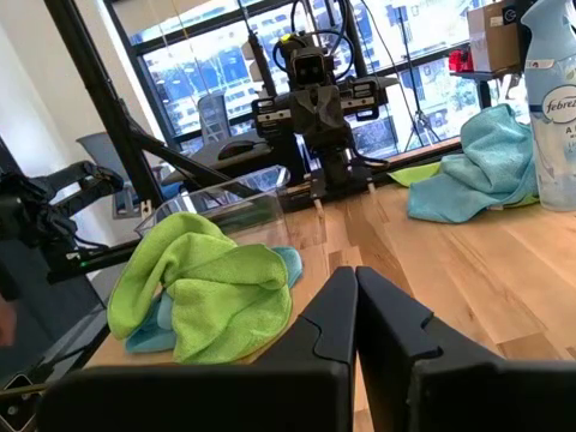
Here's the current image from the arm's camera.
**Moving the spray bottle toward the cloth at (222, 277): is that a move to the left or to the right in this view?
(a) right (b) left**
(b)

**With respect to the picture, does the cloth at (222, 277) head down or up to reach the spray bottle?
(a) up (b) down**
(a)

